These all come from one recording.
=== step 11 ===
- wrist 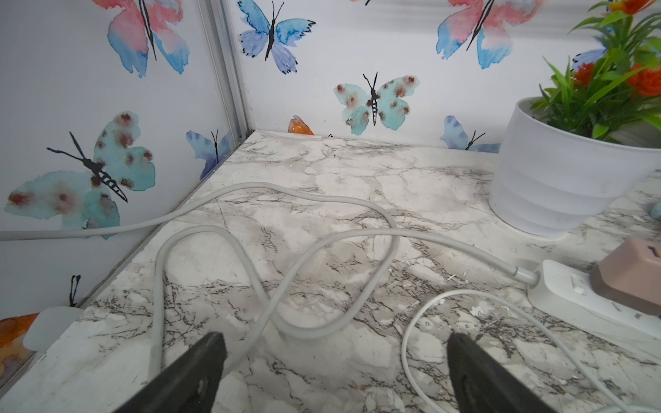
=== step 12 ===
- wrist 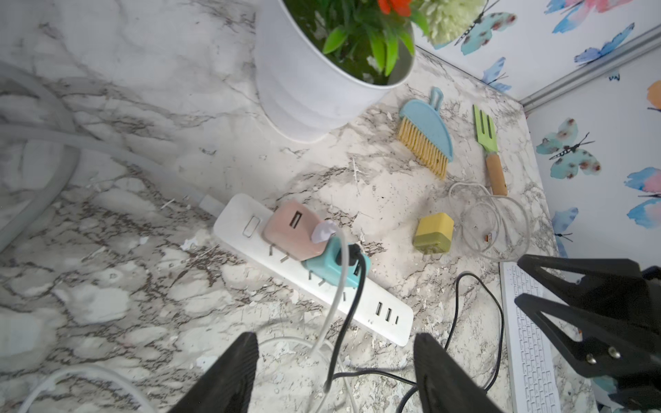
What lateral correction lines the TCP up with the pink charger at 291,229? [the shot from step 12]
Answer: The arm's lateral step to align the jaws with the pink charger at 291,229 is 2.9 cm left.
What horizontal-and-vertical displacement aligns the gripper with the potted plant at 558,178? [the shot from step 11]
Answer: You point straight at the potted plant at 558,178 after moving 21.2 cm right and 1.4 cm up.
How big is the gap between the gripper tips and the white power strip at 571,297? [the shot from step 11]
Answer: The gap from the gripper tips to the white power strip at 571,297 is around 22.0 cm.
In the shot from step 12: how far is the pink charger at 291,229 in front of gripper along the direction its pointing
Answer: Projected onto the approach axis, the distance from the fingertips to the pink charger at 291,229 comes to 7.7 cm.
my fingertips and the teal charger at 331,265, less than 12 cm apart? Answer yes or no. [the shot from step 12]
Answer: Yes
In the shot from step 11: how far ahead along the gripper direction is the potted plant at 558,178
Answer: Measured along the approach axis, the fingertips are short of the potted plant at 558,178 by 14.5 cm.
